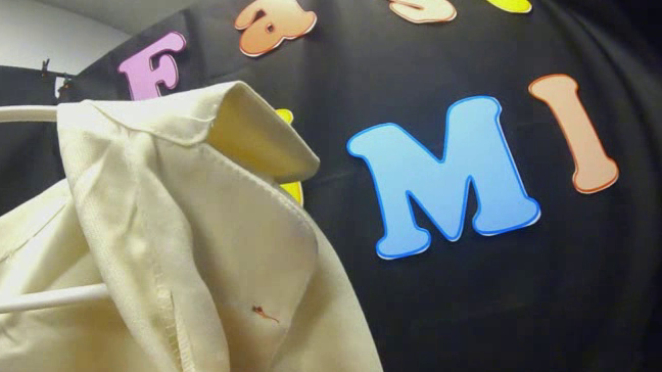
distance between pixel (x=362, y=140) and pixel (x=418, y=370) (inches): 21
pixel (x=100, y=79) → pixel (x=366, y=35) length (inches): 35
pixel (x=418, y=370) depth value (inches): 22
